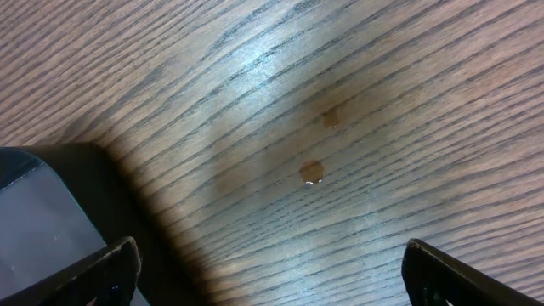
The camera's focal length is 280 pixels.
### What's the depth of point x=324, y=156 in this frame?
15.0 centimetres

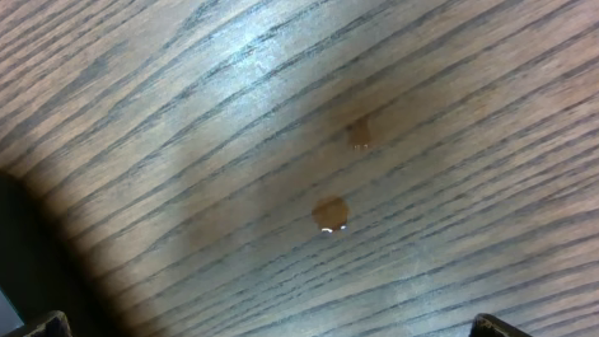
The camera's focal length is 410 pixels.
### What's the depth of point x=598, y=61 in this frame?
14.0 centimetres

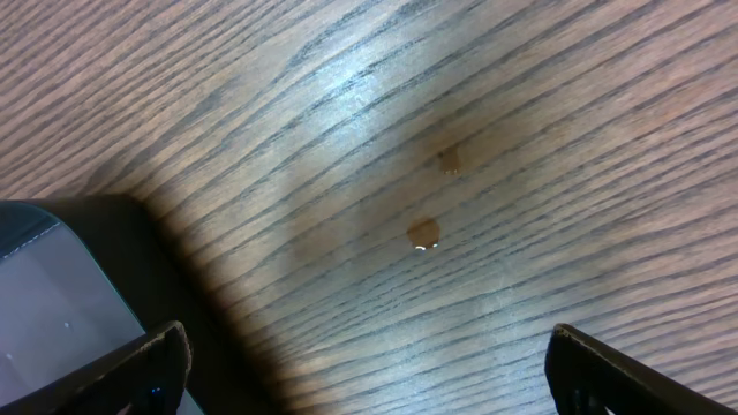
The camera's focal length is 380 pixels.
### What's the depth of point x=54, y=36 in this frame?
14.9 centimetres

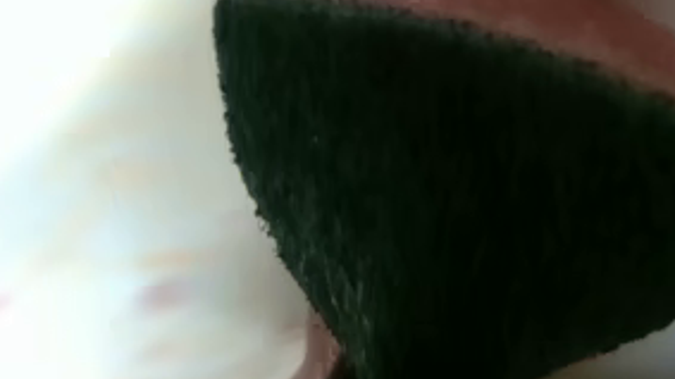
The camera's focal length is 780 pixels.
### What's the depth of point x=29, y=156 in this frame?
11.2 centimetres

